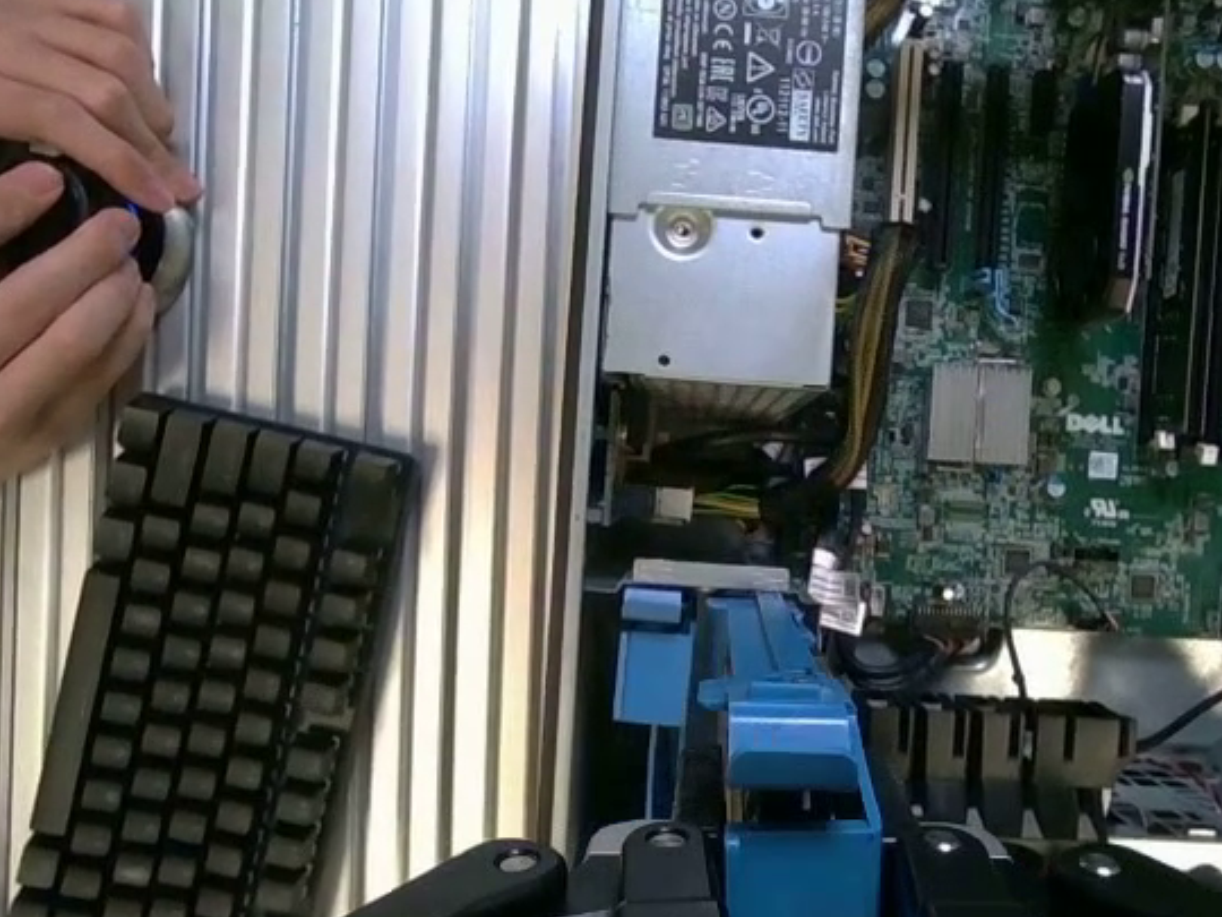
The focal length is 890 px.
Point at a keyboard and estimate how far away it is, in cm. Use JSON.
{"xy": [188, 718], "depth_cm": 38.0}
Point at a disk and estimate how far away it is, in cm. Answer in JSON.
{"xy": [790, 784], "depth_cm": 12.0}
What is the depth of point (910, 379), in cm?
39.4
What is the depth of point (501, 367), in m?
0.411
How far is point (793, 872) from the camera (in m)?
0.113
